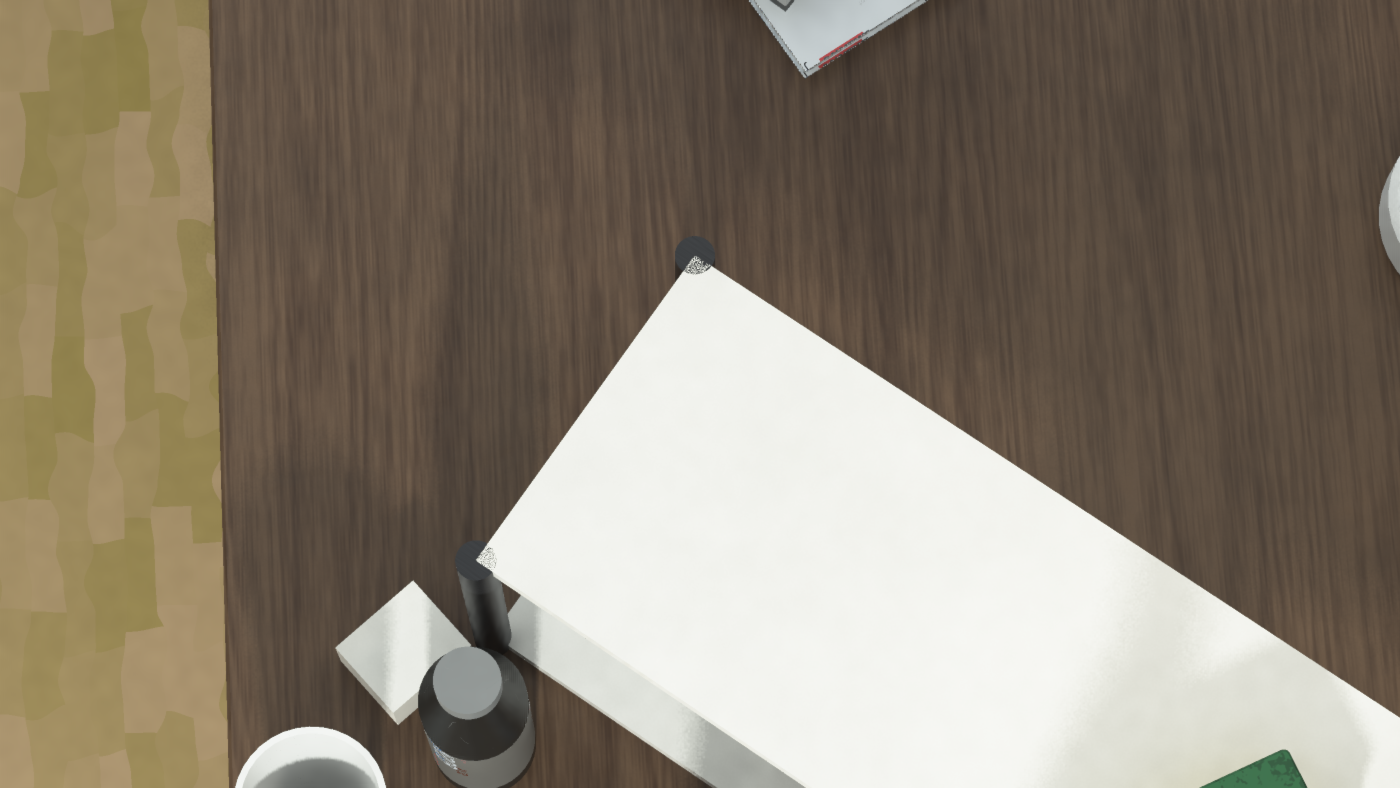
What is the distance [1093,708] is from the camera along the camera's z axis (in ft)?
5.532

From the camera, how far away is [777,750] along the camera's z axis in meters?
1.681

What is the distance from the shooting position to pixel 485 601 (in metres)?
1.743

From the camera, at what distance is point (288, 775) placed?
5.914 ft

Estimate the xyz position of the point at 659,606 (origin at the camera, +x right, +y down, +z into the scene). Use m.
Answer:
(-0.018, 0.093, 1.697)

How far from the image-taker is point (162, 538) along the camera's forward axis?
8.342 ft

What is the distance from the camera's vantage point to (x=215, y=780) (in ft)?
8.204

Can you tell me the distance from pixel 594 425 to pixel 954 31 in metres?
0.349

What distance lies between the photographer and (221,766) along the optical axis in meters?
2.503

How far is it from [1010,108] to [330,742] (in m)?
0.473

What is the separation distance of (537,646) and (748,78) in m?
0.308

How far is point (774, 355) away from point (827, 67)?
262mm

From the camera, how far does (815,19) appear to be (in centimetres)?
193.8

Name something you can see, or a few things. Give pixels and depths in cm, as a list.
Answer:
- block [399,649]: 183.2 cm

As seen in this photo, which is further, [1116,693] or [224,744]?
[224,744]

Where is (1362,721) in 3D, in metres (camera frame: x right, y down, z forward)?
(0.287, 0.142, 1.685)

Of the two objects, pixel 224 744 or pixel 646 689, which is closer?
pixel 646 689

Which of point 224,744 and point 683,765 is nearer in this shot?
point 683,765
